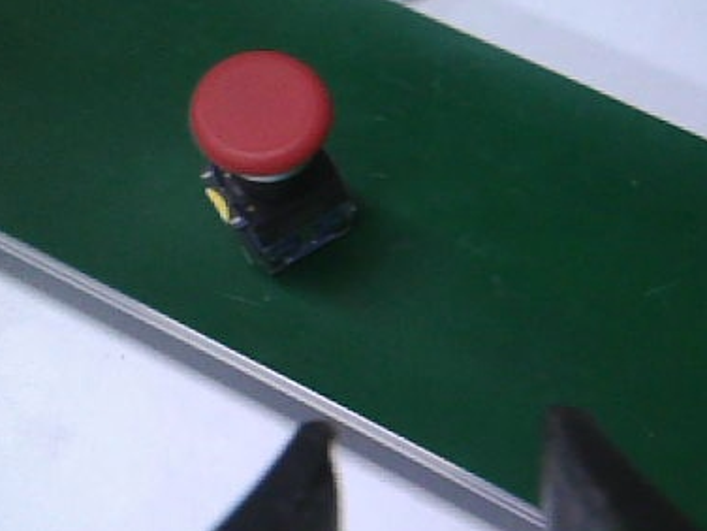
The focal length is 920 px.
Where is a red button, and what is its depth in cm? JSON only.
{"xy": [262, 104], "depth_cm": 22.9}
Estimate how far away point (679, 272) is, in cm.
31.4
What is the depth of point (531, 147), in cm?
33.0
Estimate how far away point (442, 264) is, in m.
0.311
